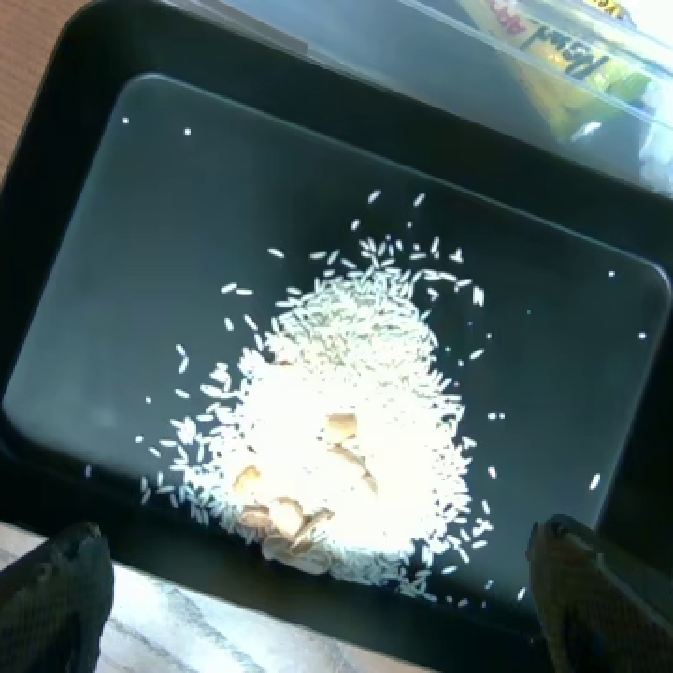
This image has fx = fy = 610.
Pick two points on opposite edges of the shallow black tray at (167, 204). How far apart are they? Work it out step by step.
Physical size ≈ 18.8 cm
Edges: (250, 607), (438, 111)
Size in the image = sqrt((438 - 250)^2 + (607 - 111)^2) = 530 px
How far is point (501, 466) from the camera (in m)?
0.251
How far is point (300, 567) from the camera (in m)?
0.239
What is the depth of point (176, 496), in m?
0.244
